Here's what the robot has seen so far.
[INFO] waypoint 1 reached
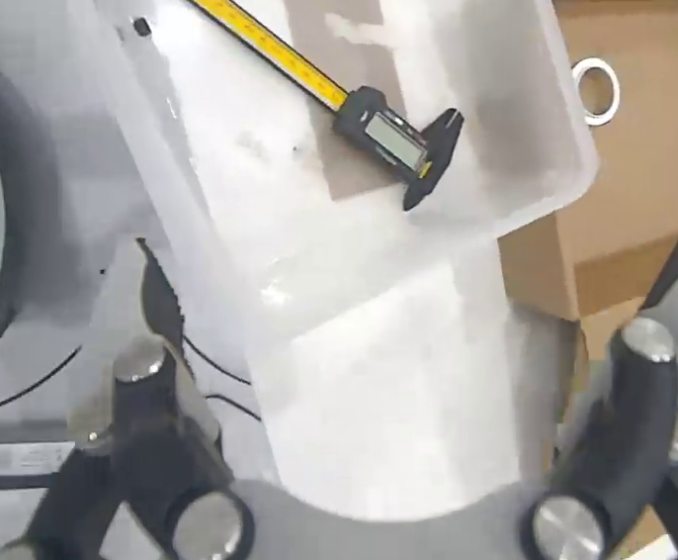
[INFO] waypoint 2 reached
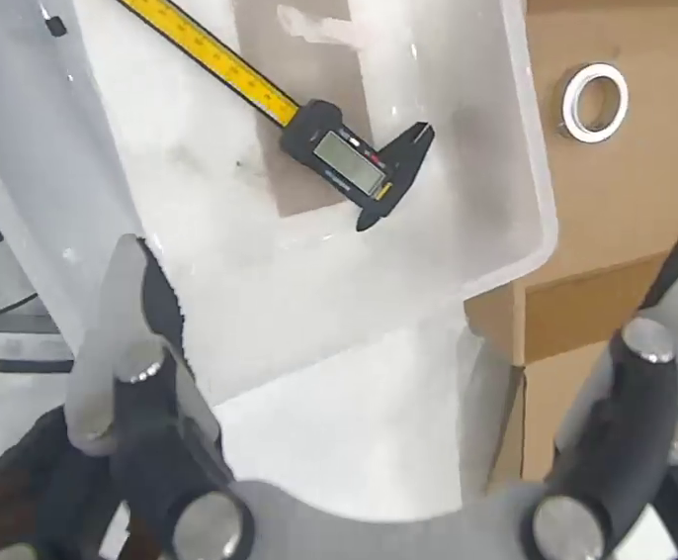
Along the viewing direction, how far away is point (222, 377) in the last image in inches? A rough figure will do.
8 inches.

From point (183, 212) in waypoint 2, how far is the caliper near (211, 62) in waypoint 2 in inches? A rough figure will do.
3 inches.

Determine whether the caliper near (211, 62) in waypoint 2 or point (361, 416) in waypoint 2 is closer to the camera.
The caliper near (211, 62) in waypoint 2.

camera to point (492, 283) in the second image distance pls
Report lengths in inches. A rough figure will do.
8 inches.

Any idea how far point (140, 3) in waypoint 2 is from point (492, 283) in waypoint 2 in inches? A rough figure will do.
8 inches.

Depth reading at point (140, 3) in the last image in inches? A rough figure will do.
8 inches.

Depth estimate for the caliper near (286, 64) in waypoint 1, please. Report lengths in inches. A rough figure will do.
10 inches.

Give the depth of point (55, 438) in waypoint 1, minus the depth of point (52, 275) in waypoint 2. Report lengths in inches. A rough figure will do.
31 inches.

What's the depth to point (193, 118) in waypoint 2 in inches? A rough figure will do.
10 inches.

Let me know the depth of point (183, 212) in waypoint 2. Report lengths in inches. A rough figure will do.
10 inches.

